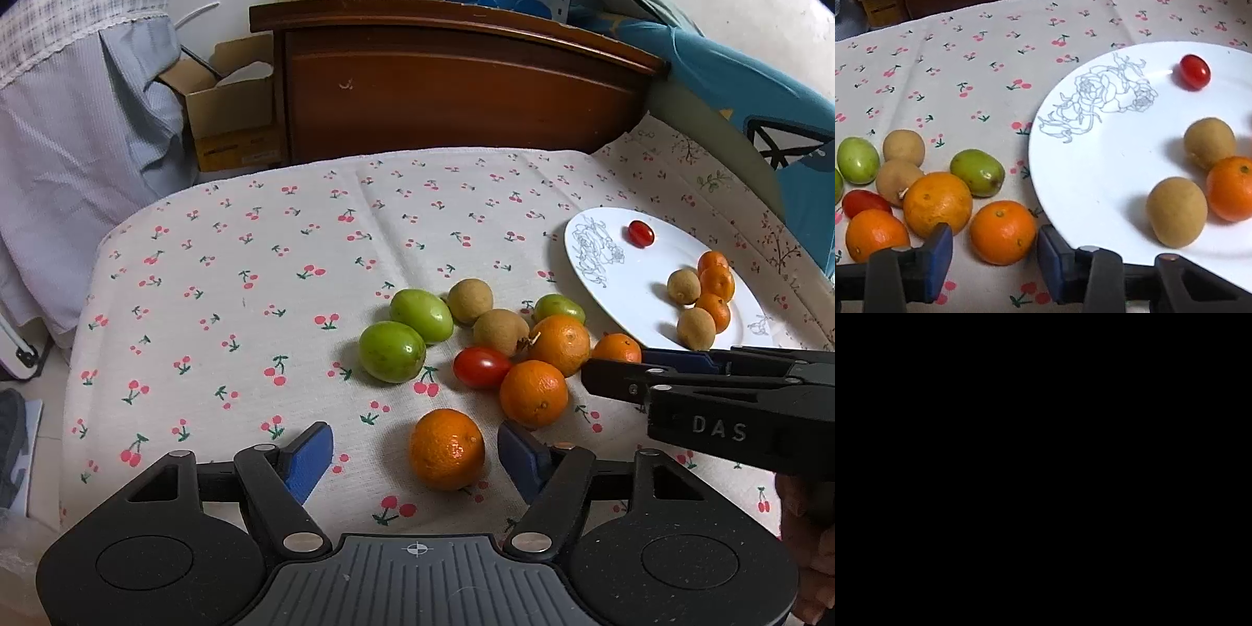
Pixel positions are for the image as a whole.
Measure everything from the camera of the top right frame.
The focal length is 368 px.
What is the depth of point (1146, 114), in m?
0.211
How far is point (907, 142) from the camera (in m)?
0.215
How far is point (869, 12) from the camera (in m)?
0.604
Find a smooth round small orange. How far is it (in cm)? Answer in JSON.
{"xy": [1003, 231], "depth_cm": 15.6}
